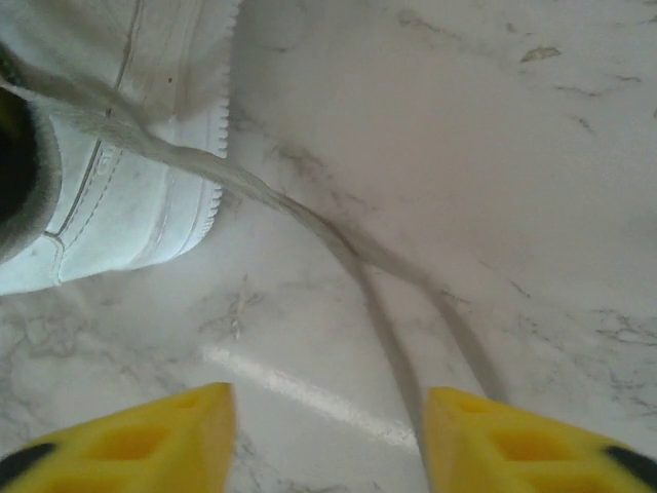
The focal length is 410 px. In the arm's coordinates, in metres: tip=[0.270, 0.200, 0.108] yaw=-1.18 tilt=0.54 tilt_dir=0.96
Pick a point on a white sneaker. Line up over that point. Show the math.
White sneaker: pixel (99, 210)
Going straight down, the gripper lands at: (396, 331)
Offset right in the picture ≈ -0.094 m
Offset up in the picture ≈ 0.051 m
Picture right, in the arm's axes = (cos(yaw), sin(yaw)) = (cos(-1.18), sin(-1.18)) = (0.381, -0.925)
Picture up, in the arm's axes = (-sin(yaw), cos(yaw)) = (0.925, 0.381)
Move = offset right × picture right + offset up × picture up = -0.094 × (0.381, -0.925) + 0.051 × (0.925, 0.381) = (0.011, 0.106) m
Goal = tip + move = (0.270, 0.200) + (0.011, 0.106) = (0.281, 0.306) m
Distance to move = √(0.011² + 0.106²) = 0.107 m
Lined up before moving (within 0.02 m)? 0.107 ≥ 0.02, so no
